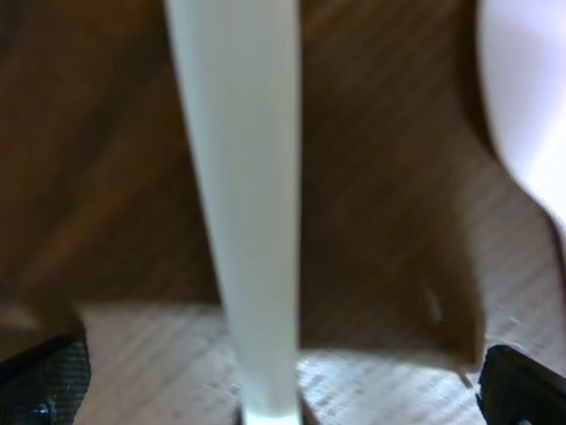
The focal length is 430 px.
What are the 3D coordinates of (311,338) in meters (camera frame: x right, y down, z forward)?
(0.007, 0.029, 0.097)

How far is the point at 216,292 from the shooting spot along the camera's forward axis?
9.4 cm

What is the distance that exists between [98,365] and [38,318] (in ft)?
0.057

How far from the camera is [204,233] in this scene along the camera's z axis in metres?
0.090

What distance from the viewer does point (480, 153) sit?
87 millimetres

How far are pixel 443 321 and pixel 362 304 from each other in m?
0.019

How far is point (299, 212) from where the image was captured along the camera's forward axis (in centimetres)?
9.0

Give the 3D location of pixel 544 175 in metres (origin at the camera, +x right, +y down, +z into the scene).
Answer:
(0.053, -0.007, 0.085)

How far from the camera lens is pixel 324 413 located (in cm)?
10.2

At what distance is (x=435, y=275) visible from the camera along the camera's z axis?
0.307ft

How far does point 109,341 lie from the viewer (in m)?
0.096

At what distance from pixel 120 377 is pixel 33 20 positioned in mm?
78

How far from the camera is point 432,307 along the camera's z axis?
0.314ft

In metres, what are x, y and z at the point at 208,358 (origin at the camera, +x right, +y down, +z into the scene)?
(-0.017, 0.034, 0.098)

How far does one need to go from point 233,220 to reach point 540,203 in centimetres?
6.5

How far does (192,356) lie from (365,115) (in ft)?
0.216

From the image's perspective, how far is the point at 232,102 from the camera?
83 mm

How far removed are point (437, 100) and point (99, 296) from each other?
0.271 ft
